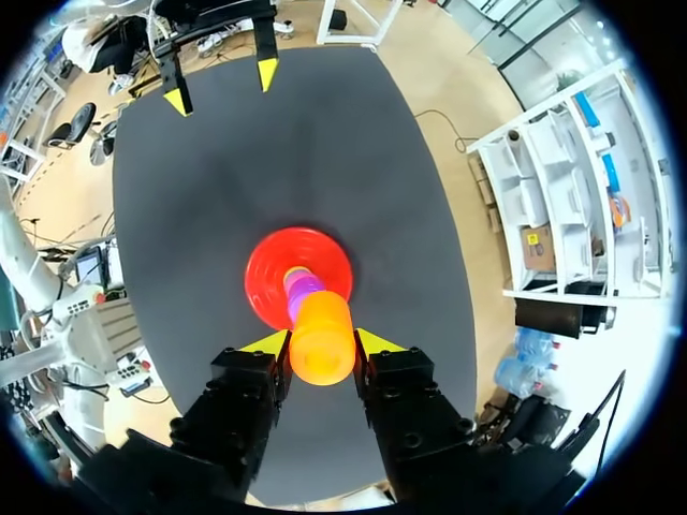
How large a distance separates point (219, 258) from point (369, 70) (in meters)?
0.533

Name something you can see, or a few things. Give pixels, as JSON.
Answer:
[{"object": "orange cylinder", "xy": [322, 338]}]

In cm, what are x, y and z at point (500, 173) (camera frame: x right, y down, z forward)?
(113.5, -51.5, 113.3)

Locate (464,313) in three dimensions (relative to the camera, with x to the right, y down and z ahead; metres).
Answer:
(0.297, 0.141, 0.427)

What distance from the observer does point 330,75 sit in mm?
395

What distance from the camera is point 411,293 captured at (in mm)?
404

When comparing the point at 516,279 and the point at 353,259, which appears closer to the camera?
the point at 353,259

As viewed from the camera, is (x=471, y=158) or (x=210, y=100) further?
(x=471, y=158)

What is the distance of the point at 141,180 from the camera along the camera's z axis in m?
0.315

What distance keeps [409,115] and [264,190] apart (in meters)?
0.359

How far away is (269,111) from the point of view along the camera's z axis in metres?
0.368

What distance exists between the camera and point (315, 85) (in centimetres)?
38.7

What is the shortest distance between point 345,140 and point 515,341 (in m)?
2.105

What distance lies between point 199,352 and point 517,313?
80.89 inches

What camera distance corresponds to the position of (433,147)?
4.189 feet

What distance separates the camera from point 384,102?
0.415 m

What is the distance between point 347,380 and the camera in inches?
14.70

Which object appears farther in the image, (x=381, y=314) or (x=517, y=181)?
(x=517, y=181)
